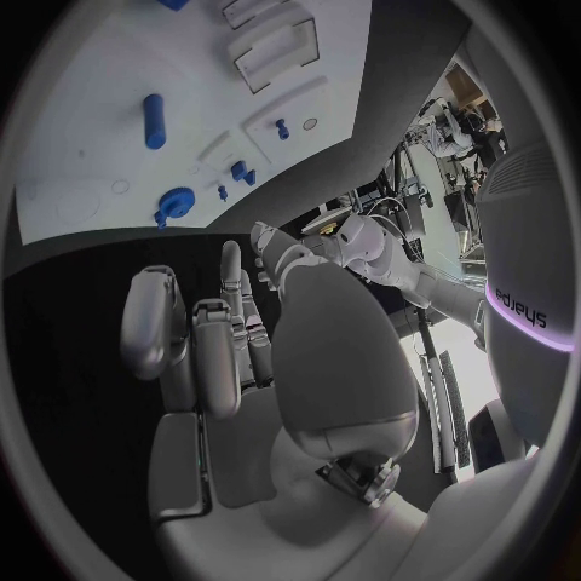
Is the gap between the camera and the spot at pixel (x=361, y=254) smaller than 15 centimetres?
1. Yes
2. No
2. No
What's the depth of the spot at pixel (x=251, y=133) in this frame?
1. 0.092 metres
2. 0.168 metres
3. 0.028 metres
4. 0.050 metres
2. 0.168 metres
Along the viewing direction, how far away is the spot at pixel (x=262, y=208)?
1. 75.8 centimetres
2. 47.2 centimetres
2. 47.2 centimetres
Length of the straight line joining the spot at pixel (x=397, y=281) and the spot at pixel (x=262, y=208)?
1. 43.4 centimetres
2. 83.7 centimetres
1. 43.4 centimetres
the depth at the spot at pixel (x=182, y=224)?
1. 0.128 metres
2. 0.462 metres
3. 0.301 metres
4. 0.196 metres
3. 0.301 metres
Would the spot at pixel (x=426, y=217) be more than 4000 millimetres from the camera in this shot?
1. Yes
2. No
2. No
